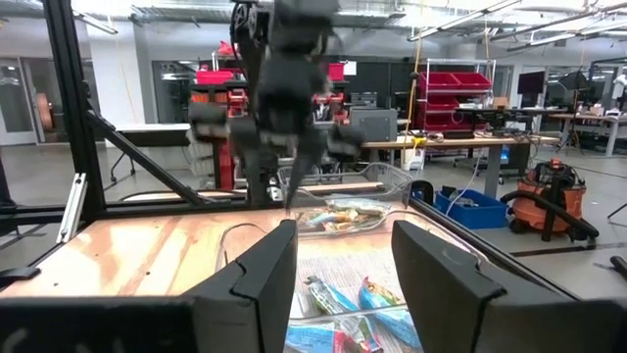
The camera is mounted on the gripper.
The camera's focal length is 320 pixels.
From the surface at (471, 289) to the surface at (547, 230) it is 2888 millimetres.
The distance from the camera to the surface at (579, 36) is 4911 millimetres.
The camera depth at the surface at (549, 211) is 2333 millimetres.
The camera depth at the surface at (471, 289) is 62 millimetres.
The front-to-back separation from the surface at (310, 57) back to the surface at (547, 230) is 2047 millimetres.
